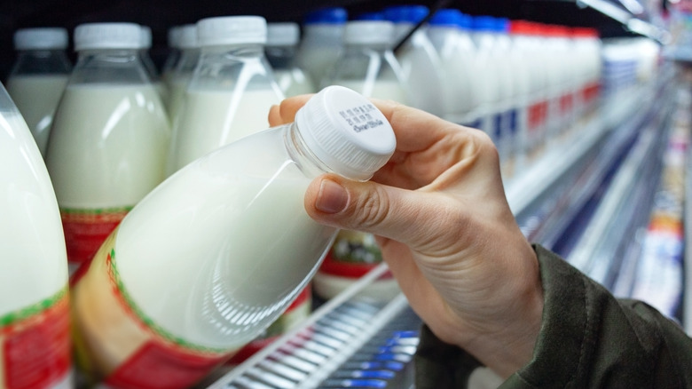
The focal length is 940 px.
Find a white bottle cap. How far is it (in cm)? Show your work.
Location: (346, 132)
Endpoints: (308, 101), (386, 162)
Span in the image = sqrt((386 - 308)^2 + (162 - 101)^2) = 99 px
Actual span ≈ 4.3 cm
Distance = focal length * actual span / span in the image = 940 * 4.3 / 99 = 40.8 cm
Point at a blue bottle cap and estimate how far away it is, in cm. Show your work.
Location: (326, 16)
Endpoints: (303, 18), (348, 14)
Span in the image = sqrt((348 - 303)^2 + (18 - 14)^2) = 45 px
Actual span ≈ 3.3 cm
Distance = focal length * actual span / span in the image = 940 * 3.3 / 45 = 68.9 cm
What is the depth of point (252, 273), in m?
0.430
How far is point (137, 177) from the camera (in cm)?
48.9
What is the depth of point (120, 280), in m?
0.416
